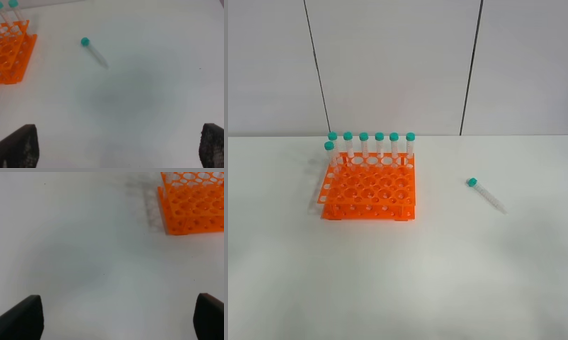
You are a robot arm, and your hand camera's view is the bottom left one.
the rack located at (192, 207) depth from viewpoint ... 453mm
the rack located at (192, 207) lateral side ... Right
